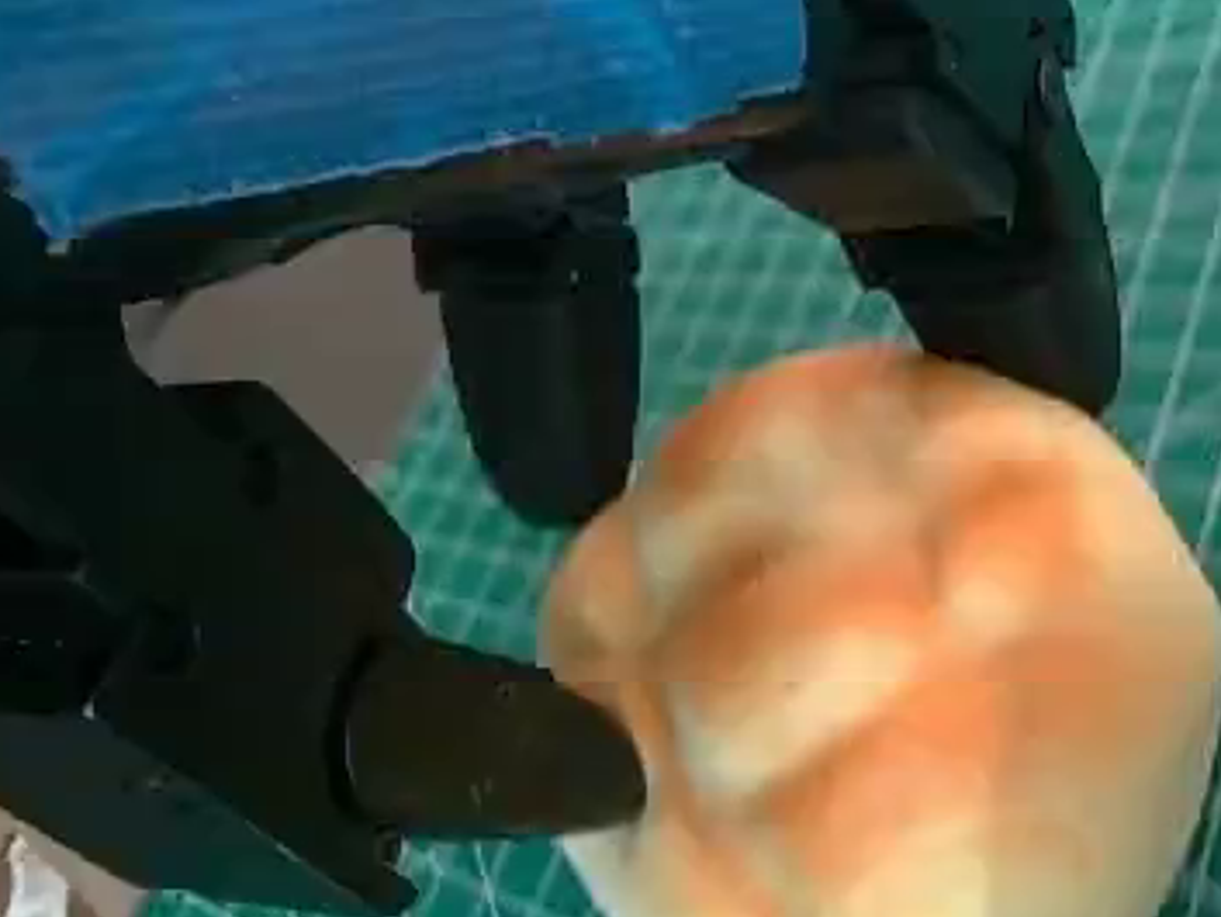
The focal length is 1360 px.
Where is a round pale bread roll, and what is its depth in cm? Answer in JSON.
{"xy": [897, 628], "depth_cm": 12.2}
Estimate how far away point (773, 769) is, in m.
0.12
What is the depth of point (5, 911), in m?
0.54
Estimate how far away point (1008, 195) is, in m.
0.12
